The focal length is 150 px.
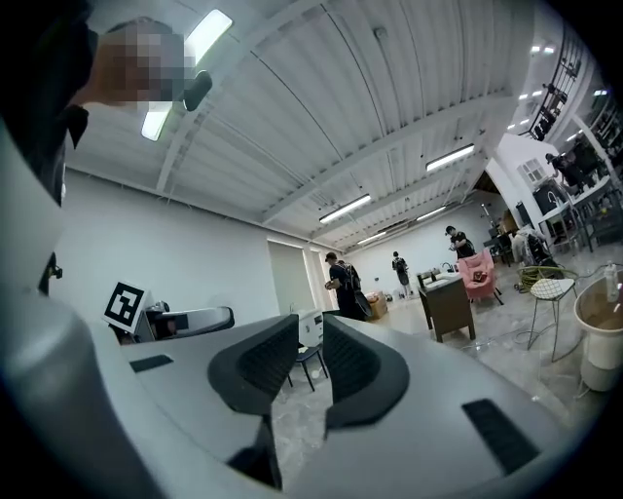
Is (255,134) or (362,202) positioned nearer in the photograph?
(255,134)

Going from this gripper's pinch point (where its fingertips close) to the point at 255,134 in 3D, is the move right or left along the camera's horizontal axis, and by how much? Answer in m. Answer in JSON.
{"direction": "left", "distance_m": 0.672}

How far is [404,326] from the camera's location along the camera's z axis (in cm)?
232.6

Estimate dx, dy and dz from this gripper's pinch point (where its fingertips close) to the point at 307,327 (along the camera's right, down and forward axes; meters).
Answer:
(-0.095, 1.429, 2.273)

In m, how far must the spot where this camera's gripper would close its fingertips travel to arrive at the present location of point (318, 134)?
2.13

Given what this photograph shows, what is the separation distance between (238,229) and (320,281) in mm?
2771

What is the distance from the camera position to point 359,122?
1.55 m

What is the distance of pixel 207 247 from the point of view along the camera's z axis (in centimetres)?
198.3

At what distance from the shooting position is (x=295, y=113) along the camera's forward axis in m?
1.32

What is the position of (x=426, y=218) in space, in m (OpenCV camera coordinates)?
(4.051, -0.883, 4.442)

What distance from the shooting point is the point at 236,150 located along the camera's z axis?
155.9 cm

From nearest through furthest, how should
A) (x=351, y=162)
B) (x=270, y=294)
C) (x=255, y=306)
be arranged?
(x=351, y=162), (x=255, y=306), (x=270, y=294)

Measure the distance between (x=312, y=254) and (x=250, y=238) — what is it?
2294 millimetres

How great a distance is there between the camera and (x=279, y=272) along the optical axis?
10.594ft

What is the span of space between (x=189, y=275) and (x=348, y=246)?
15.173 ft

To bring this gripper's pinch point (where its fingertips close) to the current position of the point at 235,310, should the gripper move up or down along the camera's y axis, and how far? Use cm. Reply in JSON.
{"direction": "down", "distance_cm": 94.6}

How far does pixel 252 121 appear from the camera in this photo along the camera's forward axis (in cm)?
128.0

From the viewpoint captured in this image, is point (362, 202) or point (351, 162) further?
point (362, 202)

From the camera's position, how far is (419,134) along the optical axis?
1.55 m

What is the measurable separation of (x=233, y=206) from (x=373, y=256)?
4.85 meters

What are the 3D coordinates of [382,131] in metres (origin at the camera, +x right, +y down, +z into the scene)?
(0.997, -1.624, 1.704)

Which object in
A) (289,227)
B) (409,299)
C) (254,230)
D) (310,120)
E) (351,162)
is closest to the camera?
(310,120)

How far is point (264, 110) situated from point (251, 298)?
261.3 cm

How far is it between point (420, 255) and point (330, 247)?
3.22m

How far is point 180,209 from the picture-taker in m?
1.78

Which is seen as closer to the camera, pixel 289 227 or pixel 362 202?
pixel 362 202

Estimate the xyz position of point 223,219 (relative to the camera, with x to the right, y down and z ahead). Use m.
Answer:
(-1.612, -0.430, 2.399)
